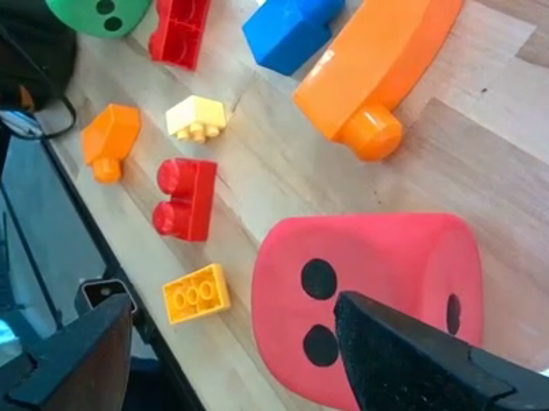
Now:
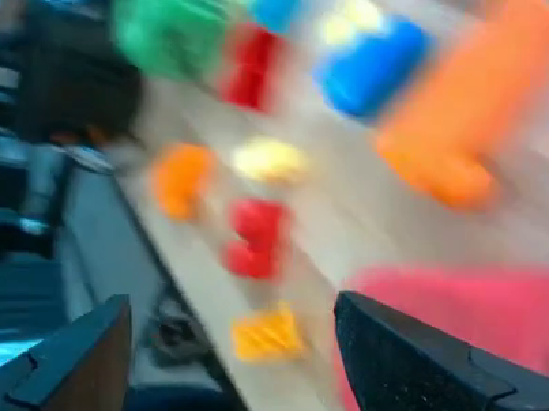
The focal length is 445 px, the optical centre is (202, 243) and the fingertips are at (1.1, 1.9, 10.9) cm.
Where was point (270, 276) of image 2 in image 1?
[198, 236]
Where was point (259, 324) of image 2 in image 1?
[189, 285]
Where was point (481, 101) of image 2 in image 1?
[391, 50]
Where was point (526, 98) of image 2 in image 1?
[434, 48]
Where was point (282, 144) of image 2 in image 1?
[210, 102]
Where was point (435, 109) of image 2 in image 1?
[350, 59]
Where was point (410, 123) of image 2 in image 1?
[330, 76]
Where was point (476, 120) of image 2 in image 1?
[386, 69]
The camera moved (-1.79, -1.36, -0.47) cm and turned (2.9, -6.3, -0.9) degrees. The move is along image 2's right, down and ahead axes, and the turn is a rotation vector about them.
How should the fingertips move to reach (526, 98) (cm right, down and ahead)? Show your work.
In image 1: (434, 48)
Lens distortion: small
With the camera's turn undone = (434, 48) rotated by (-2.9, 6.3, 0.9) degrees = (497, 67)
Disparity in y = 67 - 98 = -31 px
Pixels from centre = 67 - 243 = -176 px
Depth = (focal length * move down - pixels from centre * move ahead) / disparity = (445 * (-1.36) - (-176) * (-0.47)) / (-31) = (-605.2 - 82.72) / (-31) = -687.92 / (-31) = 22.2 cm
Right of the camera: about 16.4 cm
Down from the camera: about -7.3 cm
Offset = (right, down, depth) - fingertips = (16.4, -7.3, 22.2) - (1.1, 1.9, 10.9) = (15.3, -9.2, 11.3) cm
Between the fingers? no
